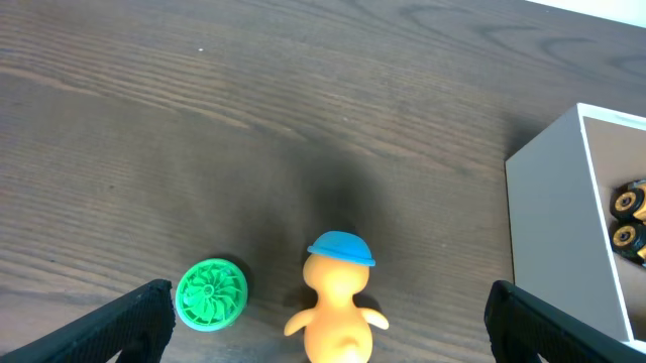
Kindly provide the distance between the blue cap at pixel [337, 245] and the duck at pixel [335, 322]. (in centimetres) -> 5.4 cm
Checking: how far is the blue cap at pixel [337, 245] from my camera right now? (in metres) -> 0.250 m
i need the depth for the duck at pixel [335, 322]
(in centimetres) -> 22.8 cm
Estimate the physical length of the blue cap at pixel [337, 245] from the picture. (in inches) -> 1.7 in
